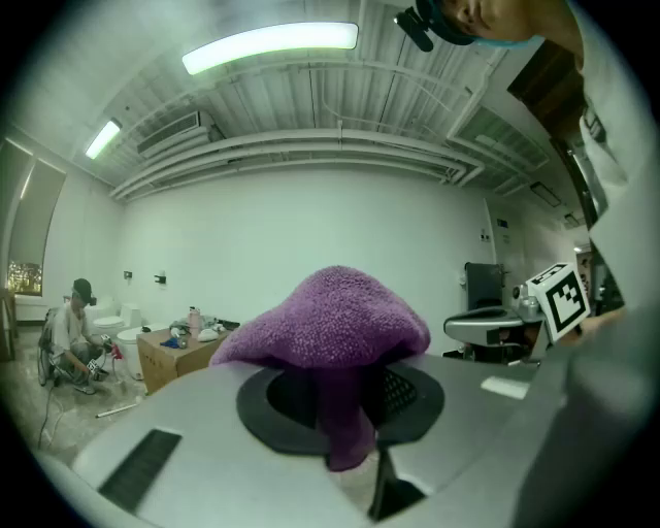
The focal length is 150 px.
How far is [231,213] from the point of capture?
5.185ft

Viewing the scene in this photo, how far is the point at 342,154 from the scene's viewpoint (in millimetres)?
1516

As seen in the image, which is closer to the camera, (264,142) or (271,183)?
(264,142)

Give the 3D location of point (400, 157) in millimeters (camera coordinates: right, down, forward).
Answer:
(778, -1207, 1477)

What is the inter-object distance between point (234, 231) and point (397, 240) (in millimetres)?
1770

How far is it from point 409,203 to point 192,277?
2686mm

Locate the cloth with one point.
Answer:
[331,324]

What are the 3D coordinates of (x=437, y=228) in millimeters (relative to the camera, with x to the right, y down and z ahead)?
(1208, -404, 1556)

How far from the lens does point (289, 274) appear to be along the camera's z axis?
4.916 feet

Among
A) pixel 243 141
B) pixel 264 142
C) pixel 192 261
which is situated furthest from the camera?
pixel 192 261

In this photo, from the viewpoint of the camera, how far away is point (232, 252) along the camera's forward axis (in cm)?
152.6

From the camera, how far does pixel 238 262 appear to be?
151.3 centimetres

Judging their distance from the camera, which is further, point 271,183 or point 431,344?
point 271,183

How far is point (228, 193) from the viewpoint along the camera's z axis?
1.616 meters

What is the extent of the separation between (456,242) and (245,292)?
94.81 inches

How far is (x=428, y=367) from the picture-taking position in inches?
2.28

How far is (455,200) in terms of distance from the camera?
1603 millimetres

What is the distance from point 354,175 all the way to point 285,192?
803 mm
